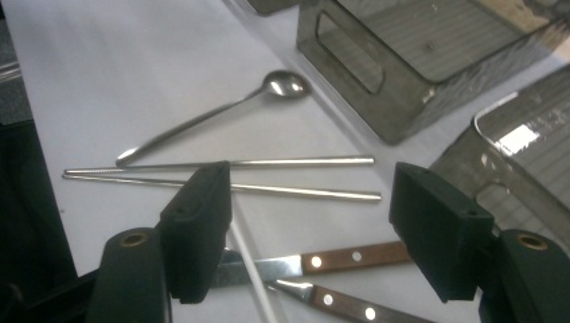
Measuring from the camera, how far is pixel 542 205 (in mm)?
153

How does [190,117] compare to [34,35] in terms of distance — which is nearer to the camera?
[190,117]

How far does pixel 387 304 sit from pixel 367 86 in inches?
6.44

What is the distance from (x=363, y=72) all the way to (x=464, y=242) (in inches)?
7.80

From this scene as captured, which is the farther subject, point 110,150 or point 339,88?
point 339,88

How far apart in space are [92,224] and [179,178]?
66 millimetres

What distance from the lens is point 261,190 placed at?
0.224 metres

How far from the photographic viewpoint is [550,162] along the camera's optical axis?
251 millimetres

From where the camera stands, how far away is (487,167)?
0.172 m

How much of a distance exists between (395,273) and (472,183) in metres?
0.078

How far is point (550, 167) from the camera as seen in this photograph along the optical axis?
24.8 centimetres

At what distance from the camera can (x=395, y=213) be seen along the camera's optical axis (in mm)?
98

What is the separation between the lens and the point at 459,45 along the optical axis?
321 mm

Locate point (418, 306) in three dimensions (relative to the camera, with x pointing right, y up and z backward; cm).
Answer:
(8.8, -9.4, -19.0)

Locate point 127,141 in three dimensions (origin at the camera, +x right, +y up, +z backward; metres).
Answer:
(-0.129, 0.017, -0.239)

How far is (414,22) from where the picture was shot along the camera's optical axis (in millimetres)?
336

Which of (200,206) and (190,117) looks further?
(190,117)
